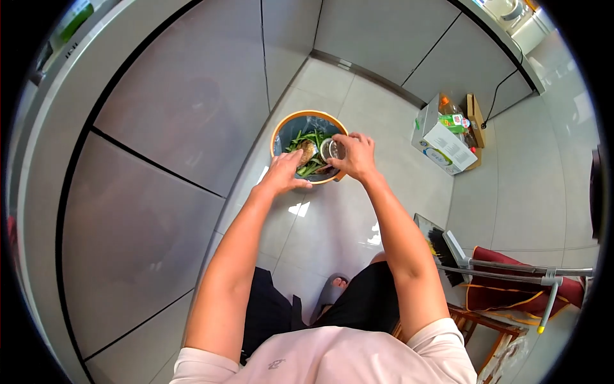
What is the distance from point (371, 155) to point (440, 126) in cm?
55.7

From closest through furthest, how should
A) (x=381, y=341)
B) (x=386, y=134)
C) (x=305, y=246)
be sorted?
(x=381, y=341) → (x=305, y=246) → (x=386, y=134)

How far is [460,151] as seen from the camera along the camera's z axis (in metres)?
0.756

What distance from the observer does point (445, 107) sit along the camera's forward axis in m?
0.762

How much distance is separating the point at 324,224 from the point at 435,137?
69.3 centimetres

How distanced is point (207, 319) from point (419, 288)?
0.346 m

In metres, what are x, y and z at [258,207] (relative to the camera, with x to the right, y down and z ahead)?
(-0.100, 0.028, 0.405)

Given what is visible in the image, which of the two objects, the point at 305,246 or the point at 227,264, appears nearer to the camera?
the point at 227,264

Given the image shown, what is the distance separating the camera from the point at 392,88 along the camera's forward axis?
944 millimetres

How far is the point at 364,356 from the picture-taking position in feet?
0.684

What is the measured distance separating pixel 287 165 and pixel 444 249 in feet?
2.315

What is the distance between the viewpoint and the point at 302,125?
671 mm

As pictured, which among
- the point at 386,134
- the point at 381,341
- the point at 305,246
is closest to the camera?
the point at 381,341

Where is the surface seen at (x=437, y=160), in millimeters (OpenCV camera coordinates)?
(727, -187, 897)

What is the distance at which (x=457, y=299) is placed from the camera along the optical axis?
0.585m

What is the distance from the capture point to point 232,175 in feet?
2.372

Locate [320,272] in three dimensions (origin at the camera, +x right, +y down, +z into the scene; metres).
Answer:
(0.060, 0.330, 0.779)

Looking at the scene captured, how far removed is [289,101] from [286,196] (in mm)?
472

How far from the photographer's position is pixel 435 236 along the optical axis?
67.2 centimetres

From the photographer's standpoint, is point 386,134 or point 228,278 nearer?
point 228,278

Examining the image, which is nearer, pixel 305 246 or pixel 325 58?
pixel 305 246

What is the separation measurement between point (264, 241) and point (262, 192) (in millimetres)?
407

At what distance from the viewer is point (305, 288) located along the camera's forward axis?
0.739m
